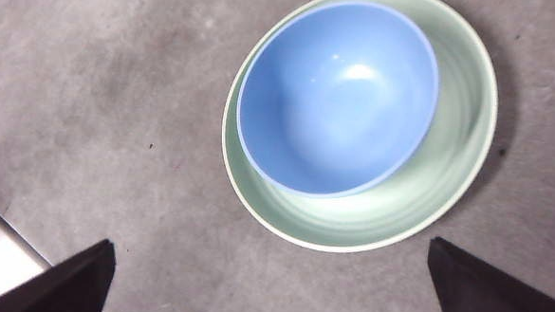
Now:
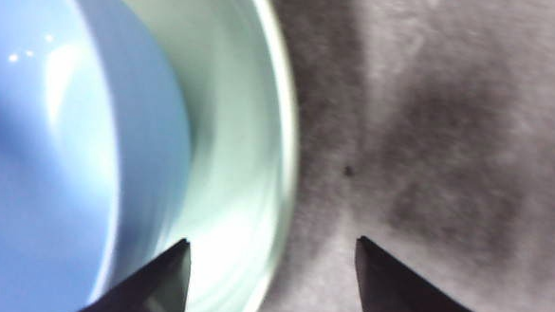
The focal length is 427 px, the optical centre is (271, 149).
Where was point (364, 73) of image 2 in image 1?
[517, 107]
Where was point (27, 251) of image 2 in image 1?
[286, 169]
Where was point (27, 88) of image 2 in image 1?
[301, 86]
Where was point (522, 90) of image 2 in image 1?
out of view
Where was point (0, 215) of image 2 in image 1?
[271, 147]
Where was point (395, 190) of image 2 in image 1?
[528, 162]
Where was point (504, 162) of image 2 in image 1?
out of view
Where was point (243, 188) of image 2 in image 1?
[433, 156]
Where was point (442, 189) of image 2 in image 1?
[554, 162]
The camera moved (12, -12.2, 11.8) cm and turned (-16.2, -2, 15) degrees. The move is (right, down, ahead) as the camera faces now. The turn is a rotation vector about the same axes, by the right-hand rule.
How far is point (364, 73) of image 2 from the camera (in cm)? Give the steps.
Same point in image 1: (517, 107)
Lens distortion: small
With the camera's turn undone = (517, 107) rotated by (16.2, 2, -15) degrees = (524, -98)
Disparity in y = -98 − 73 = -171 px
Pixels from centre = -98 − 149 = -247 px
Depth = (focal length × move down − pixels from centre × move ahead) / disparity = (427 × (-12.2) − (-247) × 11.8) / (-171) = (-5209.4 − (-2914.6)) / (-171) = -2294.8 / (-171) = 13.4 cm
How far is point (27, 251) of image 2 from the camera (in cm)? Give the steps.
Same point in image 1: (286, 169)
Lens distortion: small
With the camera's turn undone = (286, 169) rotated by (16.2, 2, -15) degrees = (290, 41)
Disparity in x = 290 − 27 = 263 px
Pixels from centre = 290 − 271 = 19 px
Depth = (focal length × move right − pixels from centre × move ahead) / disparity = (427 × 12 − 19 × 11.8) / 263 = (5124 − 224.2) / 263 = 4899.8 / 263 = 18.6 cm
